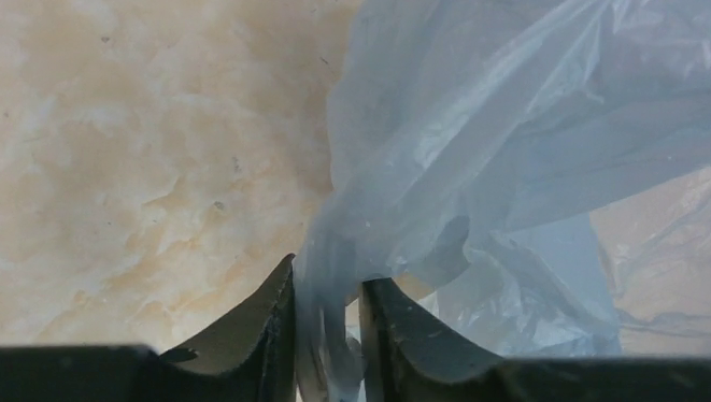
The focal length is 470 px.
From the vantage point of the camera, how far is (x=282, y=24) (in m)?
0.293

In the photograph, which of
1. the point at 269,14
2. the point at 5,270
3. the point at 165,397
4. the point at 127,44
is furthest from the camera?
the point at 269,14

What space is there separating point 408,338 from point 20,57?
0.822ft

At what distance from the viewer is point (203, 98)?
0.269 metres

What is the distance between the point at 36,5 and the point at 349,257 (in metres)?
0.226

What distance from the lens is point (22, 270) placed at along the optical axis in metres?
0.223

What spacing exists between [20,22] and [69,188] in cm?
8.9

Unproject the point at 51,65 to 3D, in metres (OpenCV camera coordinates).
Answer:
(-0.159, -0.071, 0.234)

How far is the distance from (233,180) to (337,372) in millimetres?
173

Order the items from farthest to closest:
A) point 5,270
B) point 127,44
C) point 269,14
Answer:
point 269,14 > point 127,44 > point 5,270

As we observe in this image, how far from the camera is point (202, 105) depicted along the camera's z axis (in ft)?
0.879

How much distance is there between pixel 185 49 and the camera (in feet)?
0.871

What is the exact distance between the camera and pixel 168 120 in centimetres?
25.9

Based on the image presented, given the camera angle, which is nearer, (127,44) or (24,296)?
(24,296)

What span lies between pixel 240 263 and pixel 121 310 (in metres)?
0.069

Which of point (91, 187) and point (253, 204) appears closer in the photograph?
point (91, 187)

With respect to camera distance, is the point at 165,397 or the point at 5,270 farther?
the point at 5,270

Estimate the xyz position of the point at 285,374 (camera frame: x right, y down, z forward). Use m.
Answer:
(-0.017, 0.042, 0.110)

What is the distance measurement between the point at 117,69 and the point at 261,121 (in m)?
0.085

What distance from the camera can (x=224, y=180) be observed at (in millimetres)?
271

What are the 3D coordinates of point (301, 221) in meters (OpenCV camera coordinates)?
(-0.034, 0.013, 0.292)

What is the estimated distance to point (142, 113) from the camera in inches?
9.96

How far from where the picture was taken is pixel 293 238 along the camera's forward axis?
11.37 inches
